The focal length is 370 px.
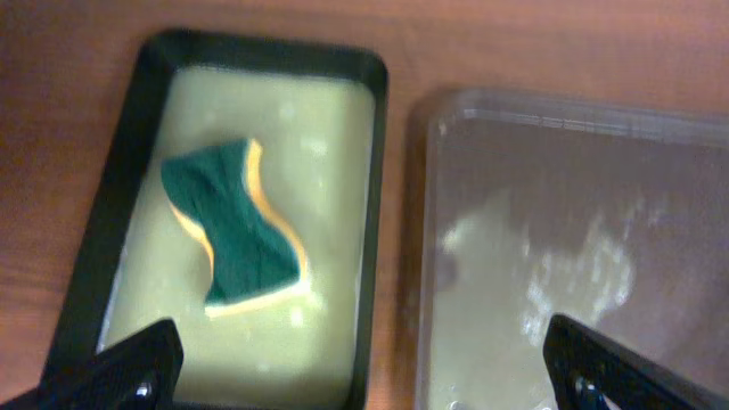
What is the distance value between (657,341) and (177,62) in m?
0.441

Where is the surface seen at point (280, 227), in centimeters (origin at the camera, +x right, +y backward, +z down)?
(-5.7, -25.1, 1.4)

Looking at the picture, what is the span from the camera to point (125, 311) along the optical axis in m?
0.253

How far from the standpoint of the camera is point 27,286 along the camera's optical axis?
0.256 m

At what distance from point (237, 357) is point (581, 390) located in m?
0.228

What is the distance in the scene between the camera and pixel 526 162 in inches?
12.29

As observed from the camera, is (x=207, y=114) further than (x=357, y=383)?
Yes

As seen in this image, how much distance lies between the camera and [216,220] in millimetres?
246

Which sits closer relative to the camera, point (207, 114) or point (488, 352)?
point (488, 352)

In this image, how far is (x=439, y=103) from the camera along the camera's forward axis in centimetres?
32.3

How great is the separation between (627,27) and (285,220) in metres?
0.381

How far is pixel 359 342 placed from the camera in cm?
25.7

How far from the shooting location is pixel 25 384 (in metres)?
0.240

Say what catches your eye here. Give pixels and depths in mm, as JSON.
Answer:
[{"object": "green-and-yellow sponge", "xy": [232, 222], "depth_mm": 247}]

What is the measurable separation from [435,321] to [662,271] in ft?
0.634

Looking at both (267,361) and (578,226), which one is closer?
(267,361)

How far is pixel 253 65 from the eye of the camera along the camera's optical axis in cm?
30.9

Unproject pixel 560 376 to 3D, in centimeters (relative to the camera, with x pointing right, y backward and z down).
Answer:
(4.7, -8.7, 4.1)
